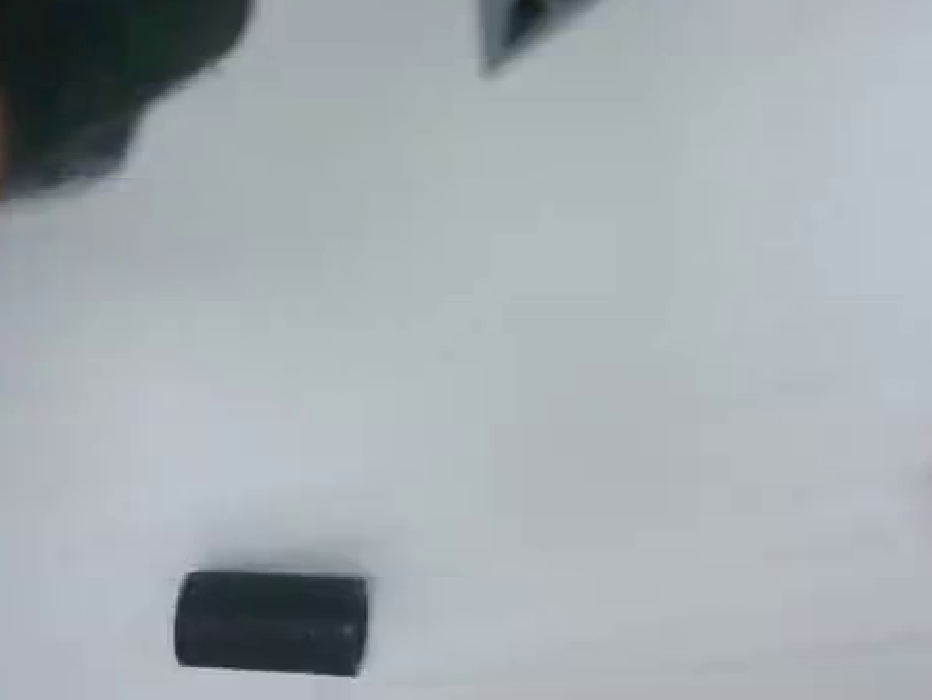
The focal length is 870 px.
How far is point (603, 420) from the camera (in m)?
0.271
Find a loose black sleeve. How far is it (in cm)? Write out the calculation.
Position in the image: (269, 622)
Edge pixels: (175, 616), (367, 626)
Apparent size = sqrt((367 - 175)^2 + (626 - 616)^2) = 192 px
Real size: about 5.2 cm
Depth = focal length * real size / apparent size = 870 * 5.2 / 192 = 23.6 cm
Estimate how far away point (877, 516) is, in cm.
25.2
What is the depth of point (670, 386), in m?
0.278
